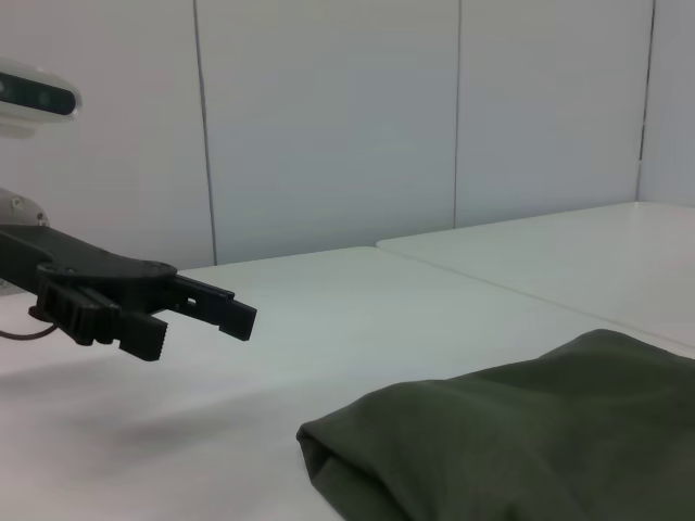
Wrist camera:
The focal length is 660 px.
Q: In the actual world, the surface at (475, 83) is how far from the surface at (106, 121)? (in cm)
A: 54.8 centimeters.
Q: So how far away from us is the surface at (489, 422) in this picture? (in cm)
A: 30.9 centimeters.
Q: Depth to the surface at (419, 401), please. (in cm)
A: 33.8 centimeters.
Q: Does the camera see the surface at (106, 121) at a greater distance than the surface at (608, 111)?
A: No.
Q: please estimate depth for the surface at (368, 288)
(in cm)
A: 71.8 centimeters.
